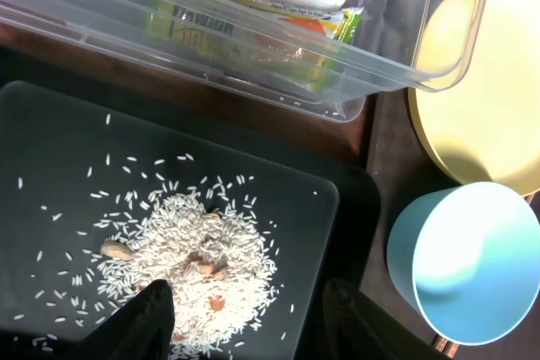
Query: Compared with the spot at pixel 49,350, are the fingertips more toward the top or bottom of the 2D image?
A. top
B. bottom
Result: A
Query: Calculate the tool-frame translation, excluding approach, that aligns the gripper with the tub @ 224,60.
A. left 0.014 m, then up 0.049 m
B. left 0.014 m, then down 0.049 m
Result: A
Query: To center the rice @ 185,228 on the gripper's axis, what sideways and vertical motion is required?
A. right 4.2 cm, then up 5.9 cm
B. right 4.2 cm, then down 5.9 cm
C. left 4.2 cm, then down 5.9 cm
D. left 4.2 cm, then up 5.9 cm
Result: C
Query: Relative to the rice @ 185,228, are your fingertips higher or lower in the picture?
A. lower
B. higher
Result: A
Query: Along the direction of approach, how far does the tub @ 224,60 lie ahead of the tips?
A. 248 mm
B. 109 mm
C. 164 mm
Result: C
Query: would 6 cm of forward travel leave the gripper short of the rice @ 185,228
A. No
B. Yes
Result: B
